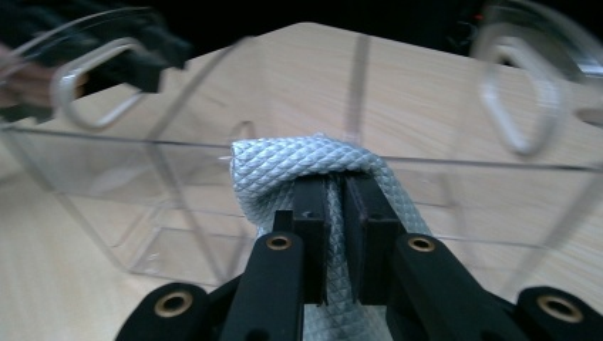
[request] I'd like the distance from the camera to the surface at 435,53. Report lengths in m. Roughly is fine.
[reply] The depth is 0.50 metres.
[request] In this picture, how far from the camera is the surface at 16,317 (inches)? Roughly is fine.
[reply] 8 inches or so.
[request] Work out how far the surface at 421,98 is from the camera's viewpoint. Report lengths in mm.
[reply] 387 millimetres or so.
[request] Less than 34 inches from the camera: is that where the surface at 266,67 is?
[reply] Yes
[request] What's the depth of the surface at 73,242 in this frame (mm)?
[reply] About 245 millimetres.
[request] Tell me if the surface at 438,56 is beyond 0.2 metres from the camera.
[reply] Yes
